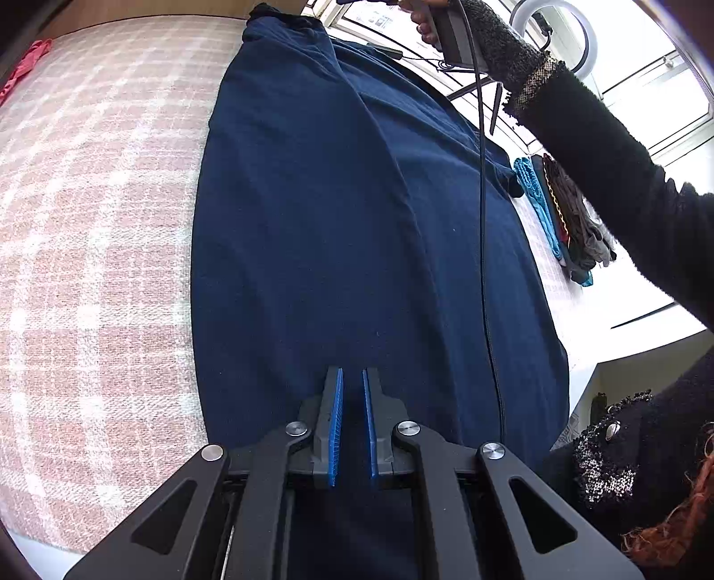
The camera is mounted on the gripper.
* **lens-to-spot at 310,170 distance:** 16 cm
* **camera range to the spot at 324,368:** 13 cm
* **distant one of the spot at 519,345, the spot at 362,520:** the spot at 519,345
* **farther from lens, the spot at 312,120 or the spot at 196,237:** the spot at 312,120
* **range to the spot at 305,234:** 14 cm
* **straight-line distance the spot at 305,234 to the spot at 519,345:** 21 cm
* **measured distance the spot at 312,120 to the spot at 324,368:** 17 cm
